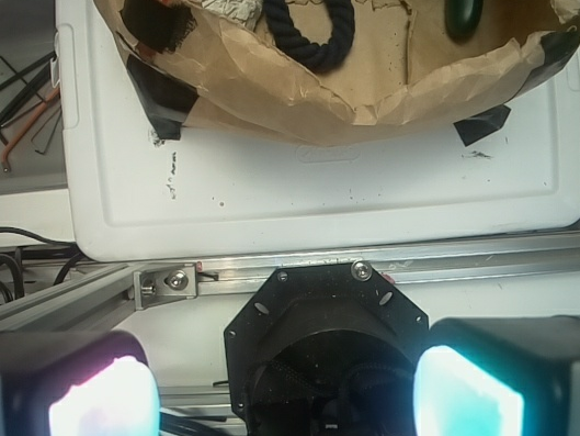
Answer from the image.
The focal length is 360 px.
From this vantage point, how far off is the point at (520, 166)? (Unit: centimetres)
26.8
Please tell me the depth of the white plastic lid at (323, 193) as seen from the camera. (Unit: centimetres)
26.8
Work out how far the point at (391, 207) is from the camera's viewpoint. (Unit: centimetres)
26.9
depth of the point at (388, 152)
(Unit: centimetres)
26.8
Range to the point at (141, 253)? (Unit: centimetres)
26.9
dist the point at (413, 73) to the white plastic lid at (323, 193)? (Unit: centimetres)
11.1
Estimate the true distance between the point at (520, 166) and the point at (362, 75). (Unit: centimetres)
13.5
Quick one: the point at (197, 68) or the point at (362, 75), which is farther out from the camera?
point at (362, 75)
